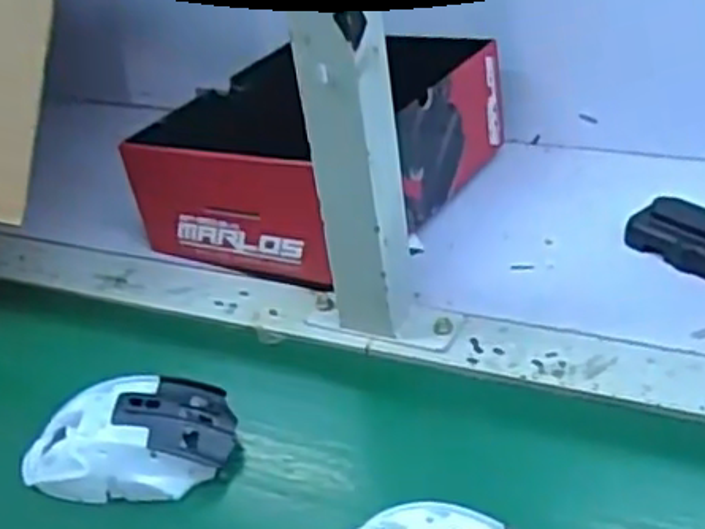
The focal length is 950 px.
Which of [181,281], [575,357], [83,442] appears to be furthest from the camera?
[181,281]

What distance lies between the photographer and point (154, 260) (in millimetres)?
696

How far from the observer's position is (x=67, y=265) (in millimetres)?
708

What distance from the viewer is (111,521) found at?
1.602 feet

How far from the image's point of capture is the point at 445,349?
0.573 m

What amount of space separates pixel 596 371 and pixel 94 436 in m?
0.279

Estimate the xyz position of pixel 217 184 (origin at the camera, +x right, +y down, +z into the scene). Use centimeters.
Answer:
(-9.1, -5.4, 64.1)

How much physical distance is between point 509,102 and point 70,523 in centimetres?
48.5

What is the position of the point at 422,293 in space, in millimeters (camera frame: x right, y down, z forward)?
(46, 19, 622)

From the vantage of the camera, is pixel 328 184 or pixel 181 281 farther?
pixel 181 281

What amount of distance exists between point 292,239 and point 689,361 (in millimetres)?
261

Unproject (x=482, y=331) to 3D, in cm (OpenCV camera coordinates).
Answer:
(8.0, 4.2, 58.3)

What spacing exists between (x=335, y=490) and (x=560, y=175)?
35.4 cm

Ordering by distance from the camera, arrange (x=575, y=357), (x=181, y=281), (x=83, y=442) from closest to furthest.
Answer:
1. (x=83, y=442)
2. (x=575, y=357)
3. (x=181, y=281)

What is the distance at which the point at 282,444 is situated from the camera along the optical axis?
0.527 m

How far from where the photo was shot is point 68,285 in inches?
26.79

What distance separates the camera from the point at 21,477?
0.519 meters

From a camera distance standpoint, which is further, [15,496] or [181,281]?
[181,281]

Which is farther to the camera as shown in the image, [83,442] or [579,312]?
[579,312]

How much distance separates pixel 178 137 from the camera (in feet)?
2.250

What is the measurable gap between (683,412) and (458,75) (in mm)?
310

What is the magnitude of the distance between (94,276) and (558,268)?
329 mm

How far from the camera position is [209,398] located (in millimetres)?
533
